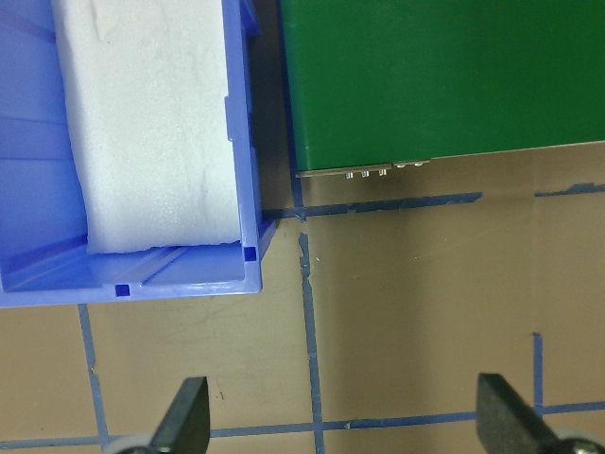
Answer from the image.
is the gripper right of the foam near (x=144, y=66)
Yes.
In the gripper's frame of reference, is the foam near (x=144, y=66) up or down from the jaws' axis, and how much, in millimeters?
176 mm up.
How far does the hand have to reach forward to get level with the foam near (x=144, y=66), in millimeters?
Around 256 mm.
